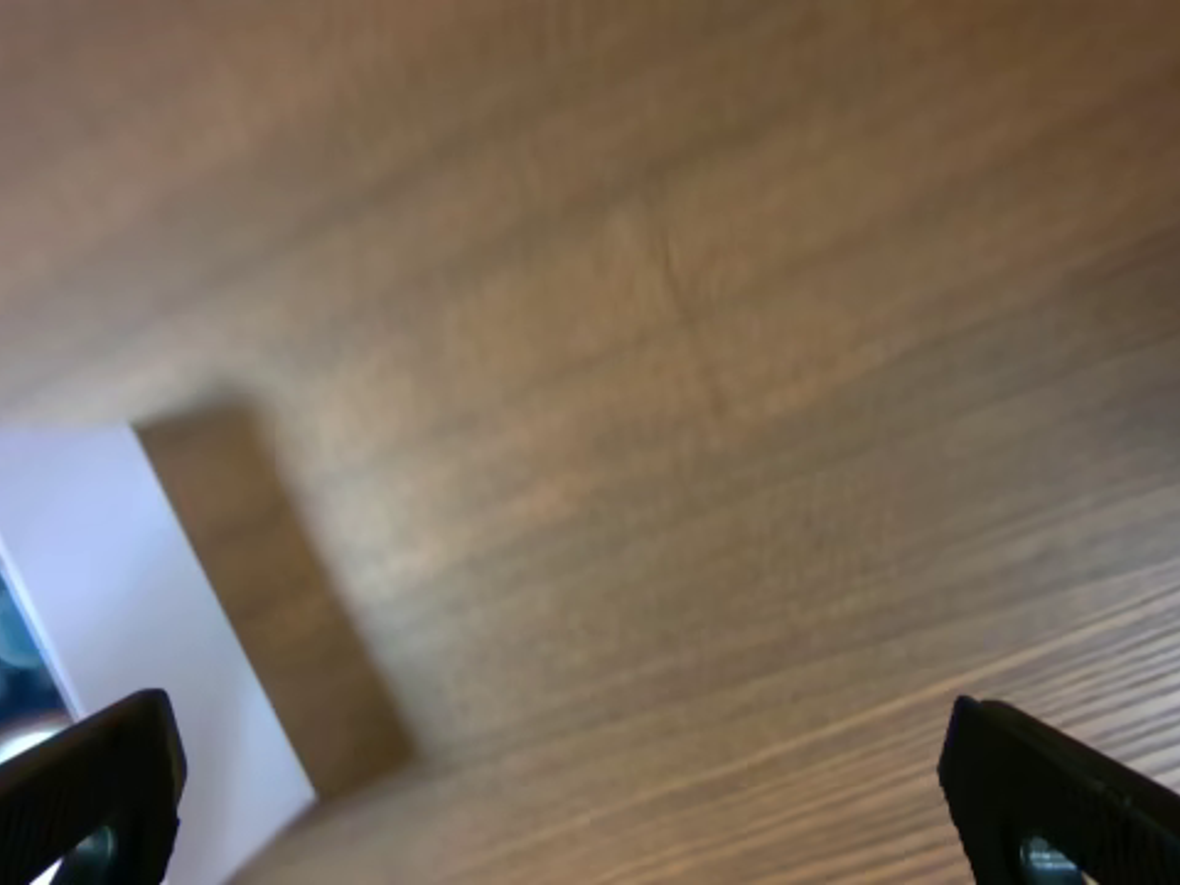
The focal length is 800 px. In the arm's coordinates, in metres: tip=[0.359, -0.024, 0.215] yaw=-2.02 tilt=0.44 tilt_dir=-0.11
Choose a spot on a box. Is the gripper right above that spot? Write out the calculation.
Box: at (3, 529)
Going straight down, the gripper lands at: (674, 519)
Error right in the picture ≈ -0.227 m
Error up in the picture ≈ -0.001 m
Picture right, in the arm's axes = (cos(yaw), sin(yaw)) = (cos(-2.02), sin(-2.02)) = (-0.434, -0.901)
Picture up, in the arm's axes = (-sin(yaw), cos(yaw)) = (0.901, -0.434)
Move = error right × picture right + error up × picture up = -0.227 × (-0.434, -0.901) + (-0.001) × (0.901, -0.434) = (0.098, 0.205) m
New position = tip + move = (0.359, -0.024) + (0.098, 0.205) = (0.457, 0.181) m
Length of the move = √(0.098² + 0.205²) = 0.227 m
Lined up (within 0.02 m)? 0.227 ≥ 0.02, so no
